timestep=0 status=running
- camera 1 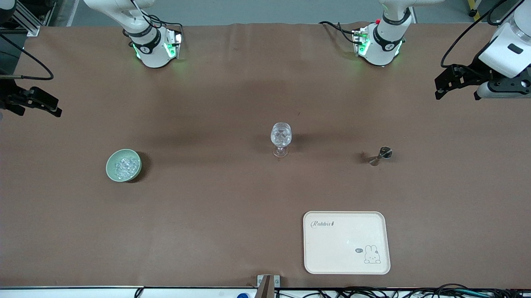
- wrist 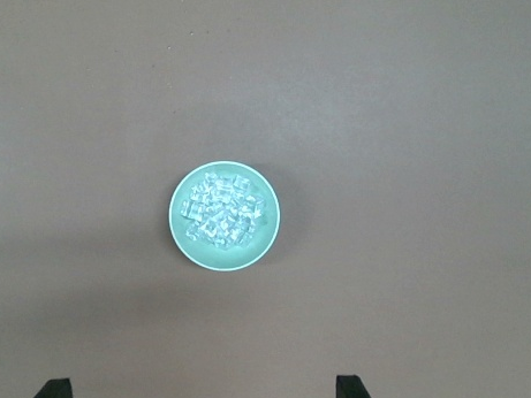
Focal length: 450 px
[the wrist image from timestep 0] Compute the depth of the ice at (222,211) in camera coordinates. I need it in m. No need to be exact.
roughly 0.57 m

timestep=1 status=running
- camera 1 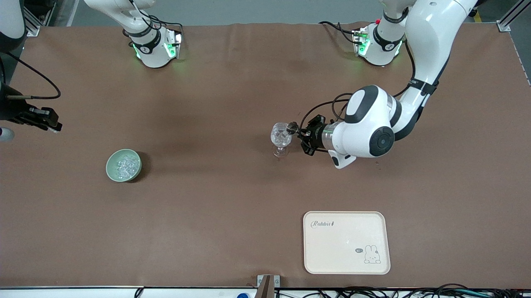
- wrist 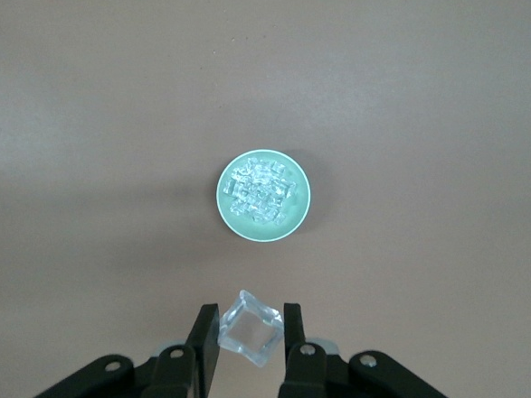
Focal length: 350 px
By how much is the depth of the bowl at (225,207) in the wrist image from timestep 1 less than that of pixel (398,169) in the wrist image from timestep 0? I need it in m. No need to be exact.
0.08 m

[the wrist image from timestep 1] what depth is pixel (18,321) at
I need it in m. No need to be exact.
roughly 0.60 m

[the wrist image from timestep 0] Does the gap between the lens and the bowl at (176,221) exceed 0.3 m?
yes

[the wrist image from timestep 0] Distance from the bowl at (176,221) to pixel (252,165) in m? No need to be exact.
roughly 0.12 m

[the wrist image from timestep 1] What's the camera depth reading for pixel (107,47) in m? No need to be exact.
roughly 0.52 m

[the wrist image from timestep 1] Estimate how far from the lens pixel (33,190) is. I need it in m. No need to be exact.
roughly 0.56 m

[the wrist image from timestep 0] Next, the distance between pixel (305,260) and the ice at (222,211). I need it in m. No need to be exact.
roughly 0.13 m

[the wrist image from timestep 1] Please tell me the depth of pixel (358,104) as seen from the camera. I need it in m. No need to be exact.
roughly 0.53 m

